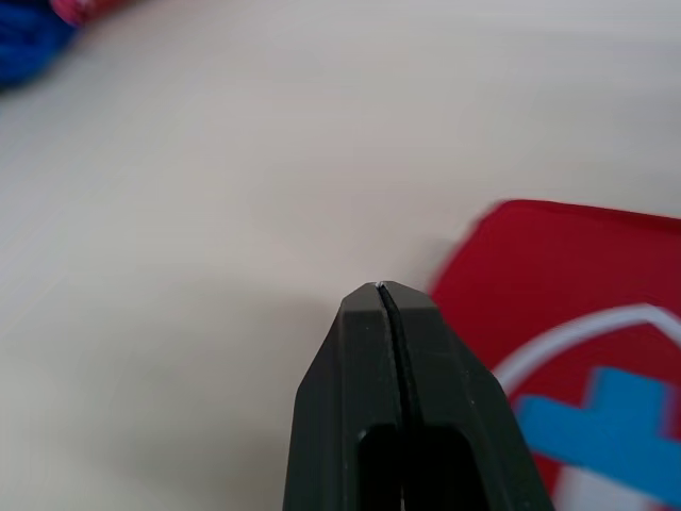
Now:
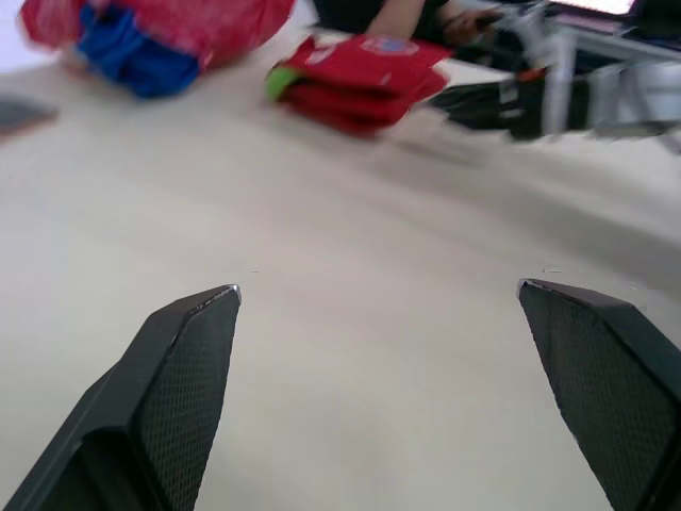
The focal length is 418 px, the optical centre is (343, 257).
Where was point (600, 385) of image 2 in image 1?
on the gripper
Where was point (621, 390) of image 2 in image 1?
on the gripper
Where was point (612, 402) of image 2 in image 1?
on the gripper
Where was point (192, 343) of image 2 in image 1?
on the gripper
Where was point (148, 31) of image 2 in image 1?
out of view
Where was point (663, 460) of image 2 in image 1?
on the gripper
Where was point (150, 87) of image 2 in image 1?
[10, 51]
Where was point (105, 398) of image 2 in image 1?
on the gripper
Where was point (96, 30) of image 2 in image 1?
out of view
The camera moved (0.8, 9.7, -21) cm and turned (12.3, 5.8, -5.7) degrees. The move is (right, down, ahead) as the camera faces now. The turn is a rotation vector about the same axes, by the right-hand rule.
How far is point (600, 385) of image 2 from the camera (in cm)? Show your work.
Same point in image 1: it moves with the camera, so can't triangulate
Depth by eye ≈ 7.1 cm
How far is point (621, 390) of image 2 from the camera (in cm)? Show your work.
Same point in image 1: it moves with the camera, so can't triangulate
Depth by eye ≈ 6.6 cm
